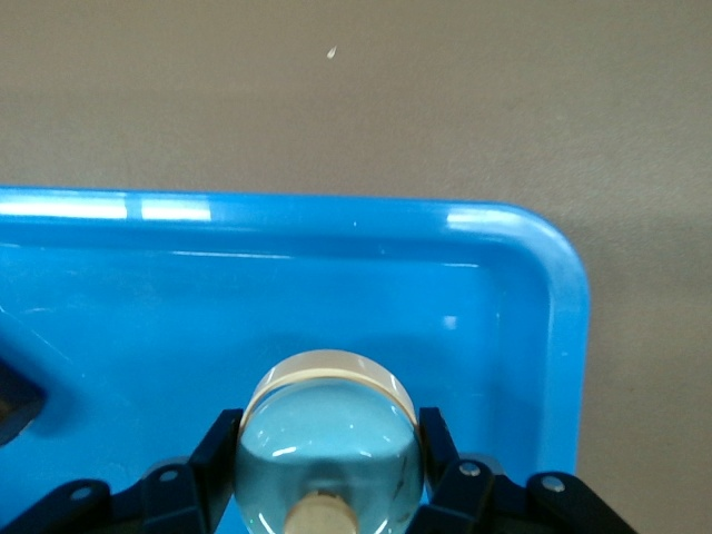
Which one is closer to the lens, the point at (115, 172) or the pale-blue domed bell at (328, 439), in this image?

The pale-blue domed bell at (328, 439).

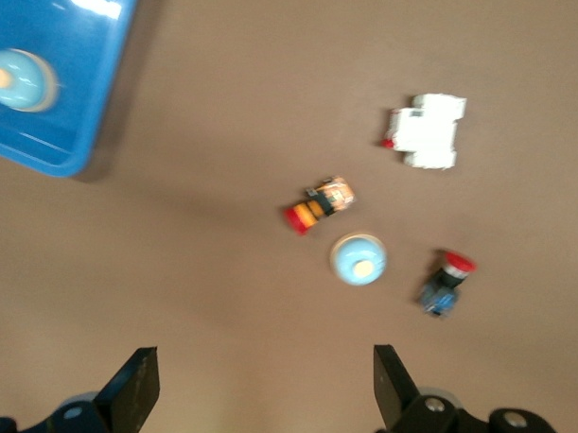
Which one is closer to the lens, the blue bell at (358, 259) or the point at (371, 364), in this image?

The blue bell at (358, 259).

